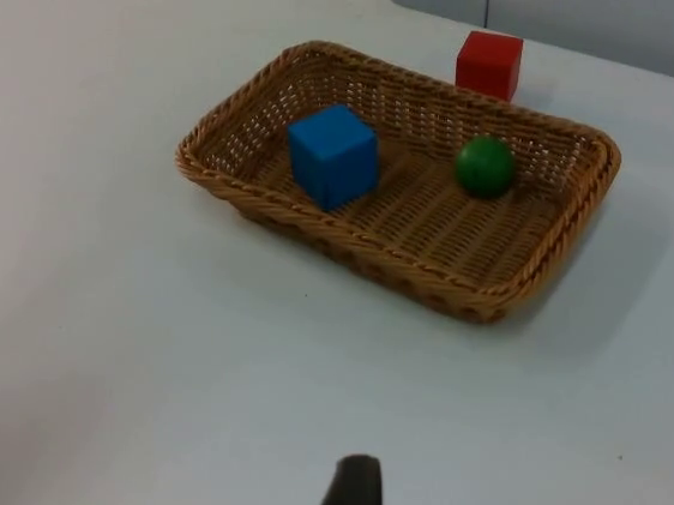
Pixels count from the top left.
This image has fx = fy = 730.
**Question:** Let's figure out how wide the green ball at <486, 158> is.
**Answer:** about 43 millimeters

